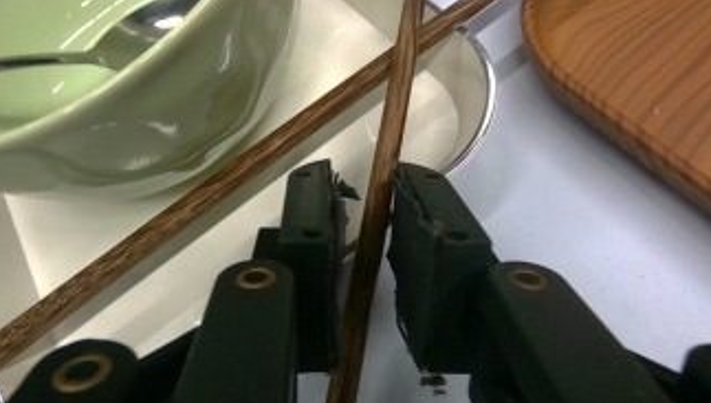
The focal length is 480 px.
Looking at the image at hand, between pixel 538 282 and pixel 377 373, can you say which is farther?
pixel 377 373

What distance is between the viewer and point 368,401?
0.113m

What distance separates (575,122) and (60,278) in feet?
0.509

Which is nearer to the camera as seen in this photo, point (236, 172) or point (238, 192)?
point (236, 172)

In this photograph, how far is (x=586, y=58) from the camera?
5.18 inches

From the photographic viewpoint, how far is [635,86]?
126 millimetres

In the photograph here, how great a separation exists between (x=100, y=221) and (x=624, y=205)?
0.484 ft

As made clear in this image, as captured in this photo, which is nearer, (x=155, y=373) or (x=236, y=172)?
(x=155, y=373)

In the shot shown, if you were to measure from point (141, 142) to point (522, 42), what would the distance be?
110mm

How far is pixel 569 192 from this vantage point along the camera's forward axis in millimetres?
123

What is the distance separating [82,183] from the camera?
3.94 inches

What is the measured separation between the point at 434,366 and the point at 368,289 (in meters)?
0.019

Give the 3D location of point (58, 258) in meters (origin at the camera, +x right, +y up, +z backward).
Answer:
(-0.093, -0.018, -0.143)

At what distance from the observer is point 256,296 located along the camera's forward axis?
6.6cm

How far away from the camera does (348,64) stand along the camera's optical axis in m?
0.149

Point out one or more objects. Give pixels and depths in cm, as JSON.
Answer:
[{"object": "white dish", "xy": [425, 115], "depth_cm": 13.7}]

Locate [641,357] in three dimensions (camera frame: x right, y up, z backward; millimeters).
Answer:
(39, -21, -69)

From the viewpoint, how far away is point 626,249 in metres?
0.115
